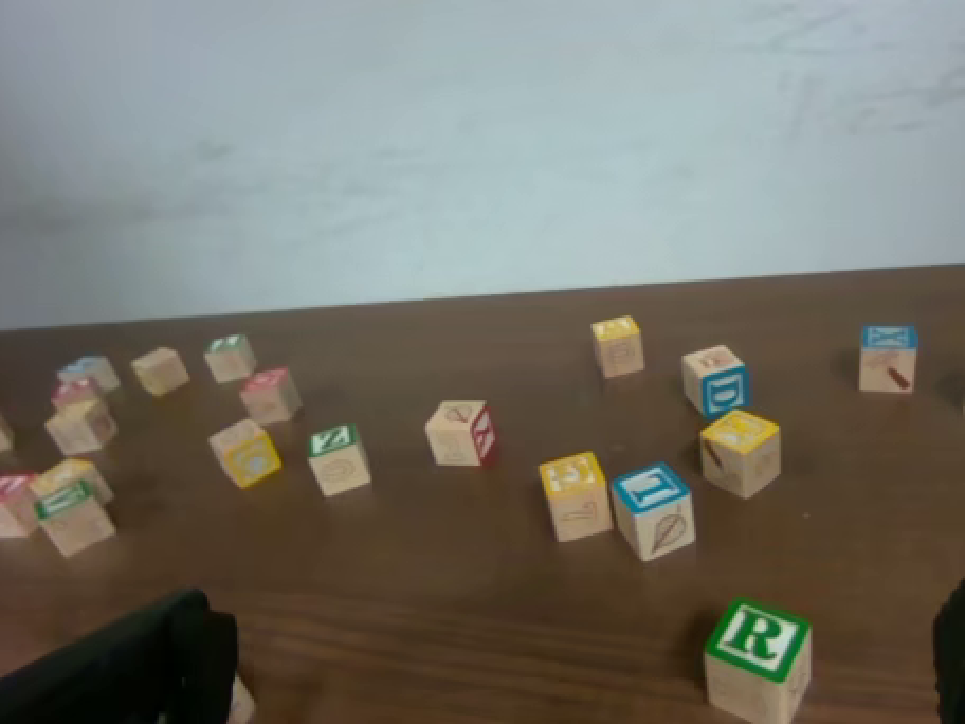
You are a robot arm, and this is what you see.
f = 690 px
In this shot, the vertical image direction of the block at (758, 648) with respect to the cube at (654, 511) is down.
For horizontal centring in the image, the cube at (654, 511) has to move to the left.
